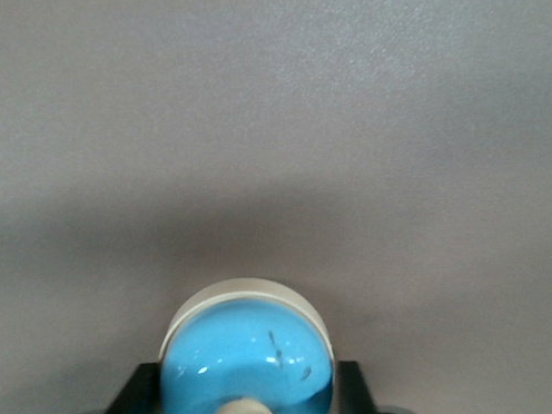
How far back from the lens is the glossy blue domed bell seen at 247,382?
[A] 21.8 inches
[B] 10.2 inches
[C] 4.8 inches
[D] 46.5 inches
[C]
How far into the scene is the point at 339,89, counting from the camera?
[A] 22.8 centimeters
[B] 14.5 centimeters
[B]
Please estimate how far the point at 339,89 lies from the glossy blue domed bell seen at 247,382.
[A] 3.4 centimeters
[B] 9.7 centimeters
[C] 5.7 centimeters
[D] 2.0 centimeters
[B]
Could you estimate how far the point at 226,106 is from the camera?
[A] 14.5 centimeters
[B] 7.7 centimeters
[A]
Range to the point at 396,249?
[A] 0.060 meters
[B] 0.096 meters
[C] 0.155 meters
[C]
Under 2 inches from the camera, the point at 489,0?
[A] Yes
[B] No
[B]
